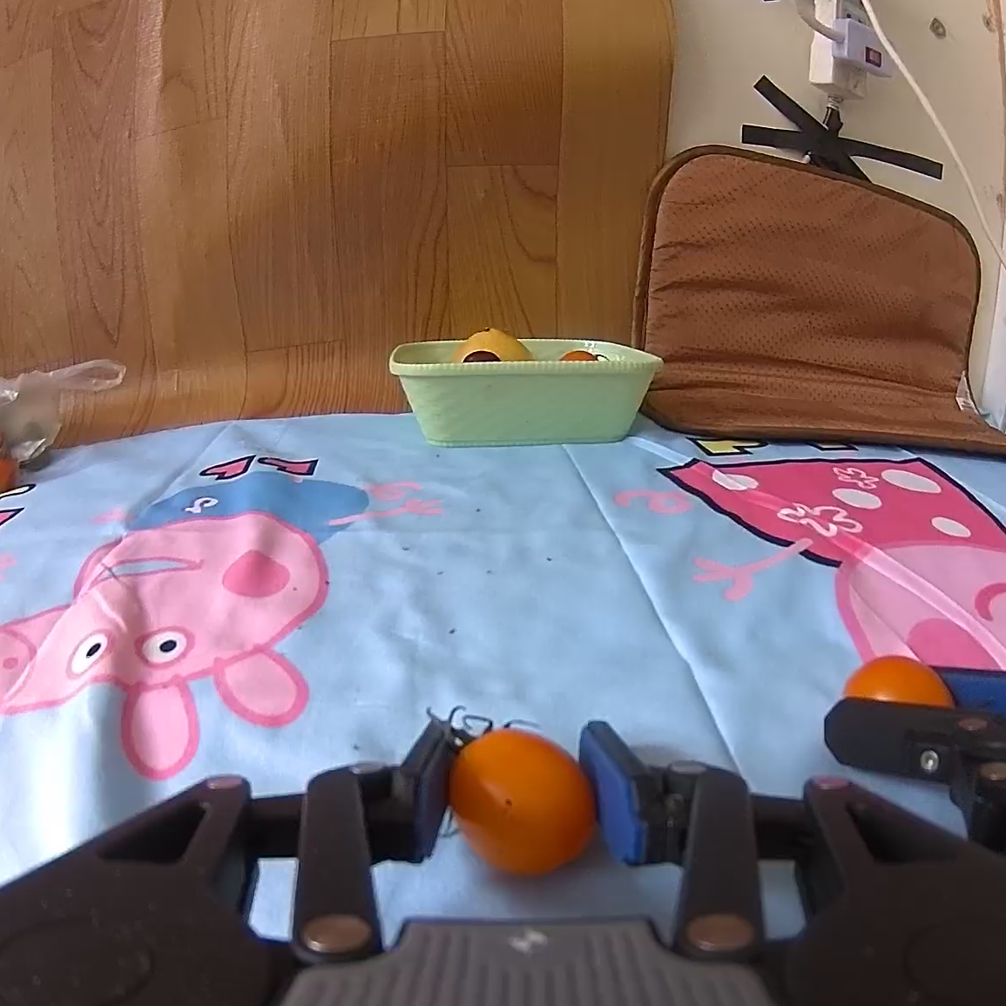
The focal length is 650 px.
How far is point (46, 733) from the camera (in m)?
0.158
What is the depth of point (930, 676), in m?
0.154
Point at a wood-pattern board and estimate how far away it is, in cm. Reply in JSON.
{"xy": [232, 195], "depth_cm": 41.2}
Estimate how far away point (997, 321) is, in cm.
53.2
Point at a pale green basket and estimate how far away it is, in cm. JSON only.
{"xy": [547, 400], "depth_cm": 37.9}
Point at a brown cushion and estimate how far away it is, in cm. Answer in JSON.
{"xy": [804, 301], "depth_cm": 50.1}
